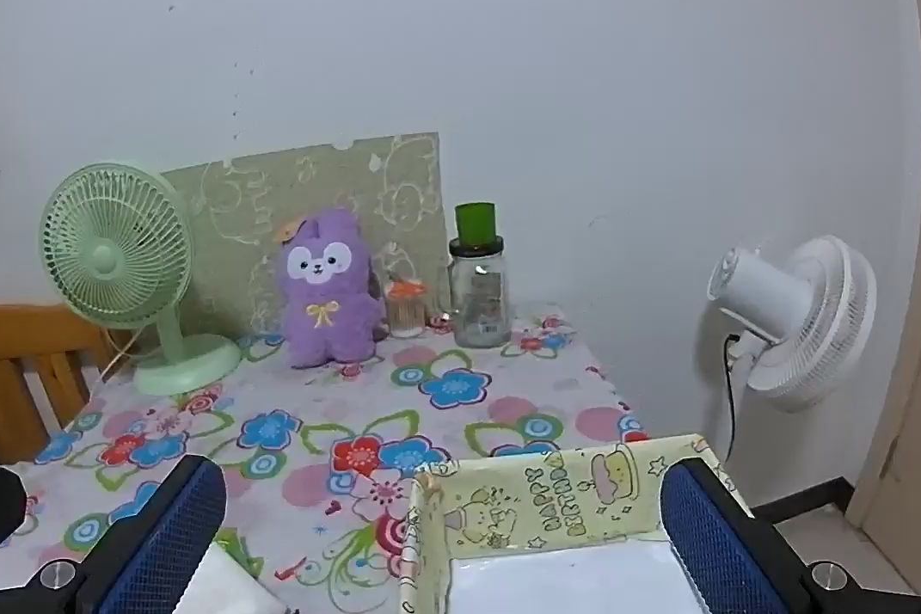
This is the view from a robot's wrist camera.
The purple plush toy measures 4.7 in across.
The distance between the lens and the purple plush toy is 27.0 in.
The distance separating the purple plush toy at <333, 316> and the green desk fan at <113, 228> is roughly 12.1 in.
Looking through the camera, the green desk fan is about 20.9 in away.
